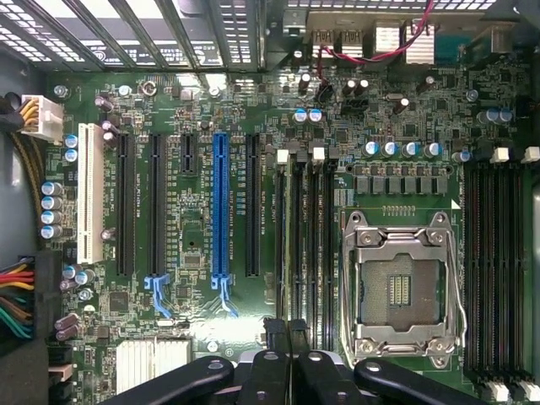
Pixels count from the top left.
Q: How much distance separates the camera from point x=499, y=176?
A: About 0.214 m
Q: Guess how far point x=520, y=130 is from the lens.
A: About 0.220 m
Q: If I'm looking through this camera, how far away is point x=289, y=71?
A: About 0.217 m
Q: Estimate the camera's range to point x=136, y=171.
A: About 0.215 m
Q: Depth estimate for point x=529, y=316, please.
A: About 0.216 m
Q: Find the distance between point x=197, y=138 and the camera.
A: About 0.211 m
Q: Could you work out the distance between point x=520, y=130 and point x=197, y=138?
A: About 0.214 m
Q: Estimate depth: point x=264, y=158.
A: About 0.216 m
